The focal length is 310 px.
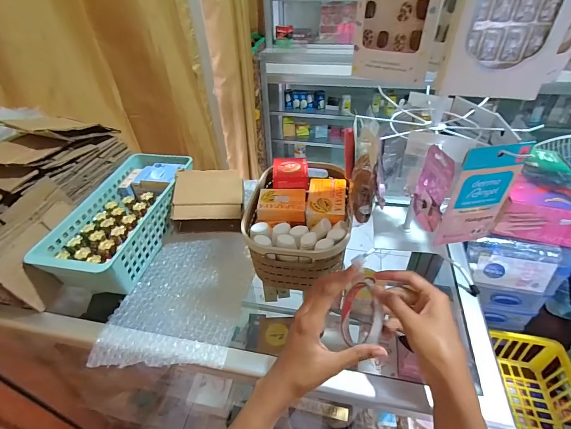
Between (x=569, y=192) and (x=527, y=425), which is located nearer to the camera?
(x=569, y=192)

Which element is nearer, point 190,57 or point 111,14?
point 111,14

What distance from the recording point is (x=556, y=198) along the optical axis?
474 millimetres

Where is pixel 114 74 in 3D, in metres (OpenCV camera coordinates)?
(-0.454, -0.371, 0.824)

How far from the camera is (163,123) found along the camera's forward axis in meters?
0.957

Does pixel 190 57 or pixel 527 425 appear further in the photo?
pixel 190 57

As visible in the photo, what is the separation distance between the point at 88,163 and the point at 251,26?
4.797 ft

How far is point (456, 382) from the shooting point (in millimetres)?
297

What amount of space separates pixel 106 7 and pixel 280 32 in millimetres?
1176

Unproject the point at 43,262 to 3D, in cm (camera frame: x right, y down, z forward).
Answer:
(-33.7, 6.7, 43.1)

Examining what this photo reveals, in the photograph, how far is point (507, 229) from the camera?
1.633 feet

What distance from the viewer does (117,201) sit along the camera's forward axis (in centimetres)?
59.1

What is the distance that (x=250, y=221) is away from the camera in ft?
1.598

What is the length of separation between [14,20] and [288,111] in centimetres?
137.1

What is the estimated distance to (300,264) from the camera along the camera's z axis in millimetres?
446

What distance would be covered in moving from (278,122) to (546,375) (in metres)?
1.882

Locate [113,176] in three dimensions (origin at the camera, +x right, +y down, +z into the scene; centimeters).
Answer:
(-32.7, -7.2, 59.0)

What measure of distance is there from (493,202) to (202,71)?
0.958 meters

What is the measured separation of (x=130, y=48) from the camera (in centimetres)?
79.6

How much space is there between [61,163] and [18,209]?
104 millimetres

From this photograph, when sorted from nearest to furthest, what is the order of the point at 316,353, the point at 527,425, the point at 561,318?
1. the point at 316,353
2. the point at 527,425
3. the point at 561,318

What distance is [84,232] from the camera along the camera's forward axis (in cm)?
51.5

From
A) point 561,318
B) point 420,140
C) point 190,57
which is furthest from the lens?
point 190,57
